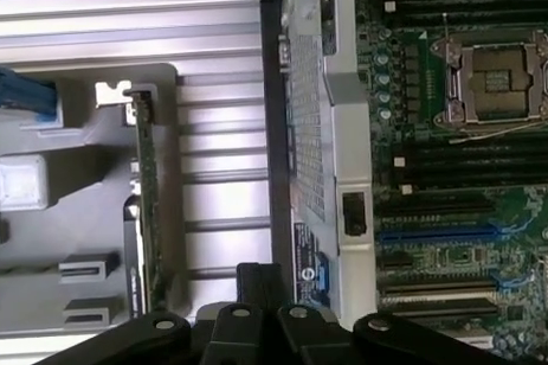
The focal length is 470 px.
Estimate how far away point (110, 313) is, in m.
0.358
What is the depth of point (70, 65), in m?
0.379
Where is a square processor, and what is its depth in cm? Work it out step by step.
Position in the image: (498, 76)
Edge pixels: (494, 31), (497, 124)
Size in the image = √((497 - 494)² + (124 - 31)²) = 93 px
Physical size ≈ 7.2 cm
Distance = focal length × physical size / size in the image = 470 × 7.2 / 93 = 36.4 cm
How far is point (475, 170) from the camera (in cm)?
35.9
